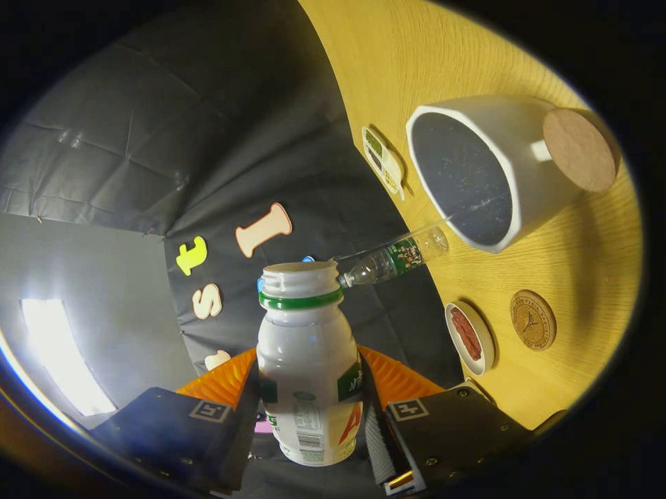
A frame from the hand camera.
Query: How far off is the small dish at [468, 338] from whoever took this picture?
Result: 34.2 centimetres
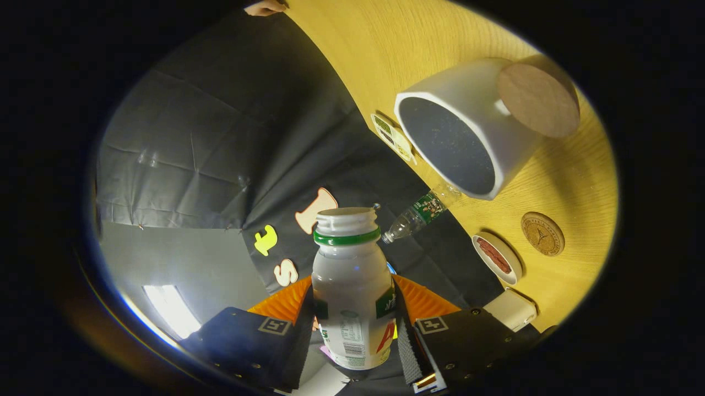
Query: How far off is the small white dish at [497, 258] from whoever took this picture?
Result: 30.5 centimetres
